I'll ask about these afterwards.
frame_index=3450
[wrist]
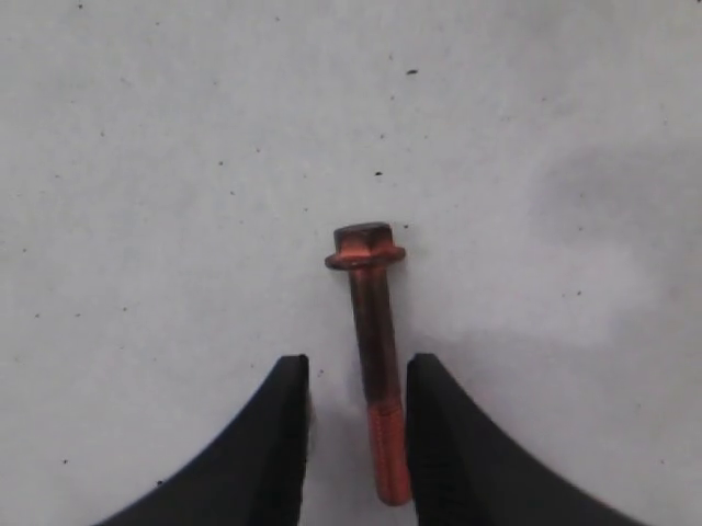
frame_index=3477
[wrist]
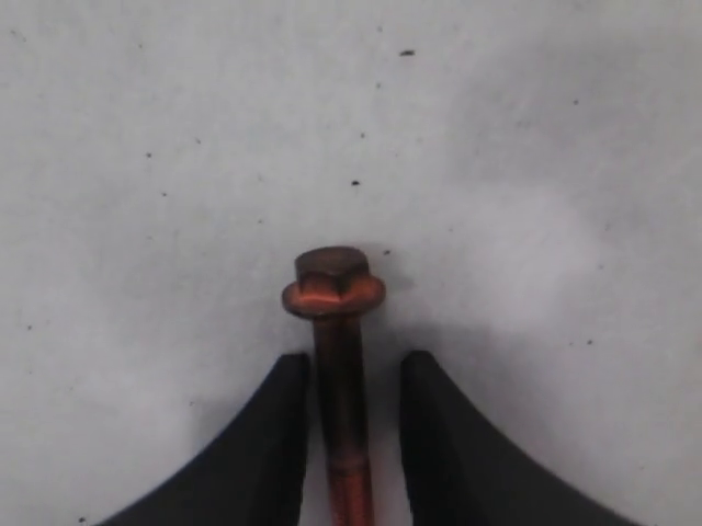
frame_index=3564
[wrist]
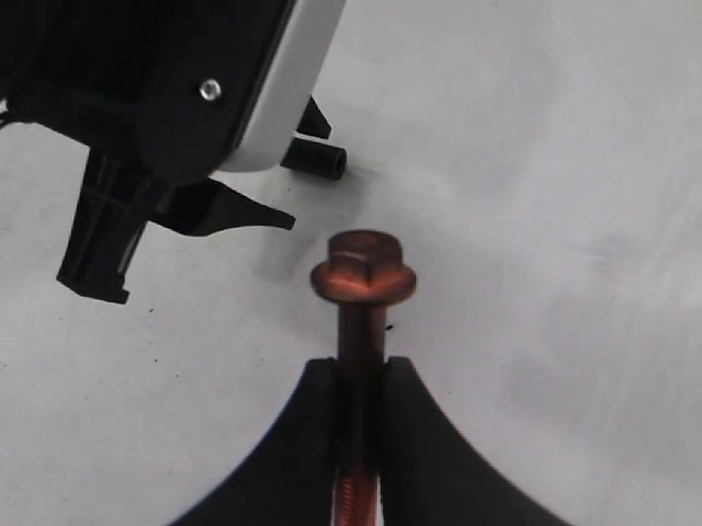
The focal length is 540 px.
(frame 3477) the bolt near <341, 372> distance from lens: 4.1 inches
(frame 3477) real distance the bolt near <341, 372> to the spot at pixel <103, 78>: 2.9 inches
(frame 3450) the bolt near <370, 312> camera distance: 4.9 inches
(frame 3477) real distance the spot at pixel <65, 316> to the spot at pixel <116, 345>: 0.5 inches
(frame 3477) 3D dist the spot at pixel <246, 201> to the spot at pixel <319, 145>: 0.7 inches
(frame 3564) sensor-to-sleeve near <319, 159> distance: 11.1 inches
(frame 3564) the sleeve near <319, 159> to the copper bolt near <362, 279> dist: 7.6 inches
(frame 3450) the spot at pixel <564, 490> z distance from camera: 2.6 inches
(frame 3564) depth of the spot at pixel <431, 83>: 11.5 inches
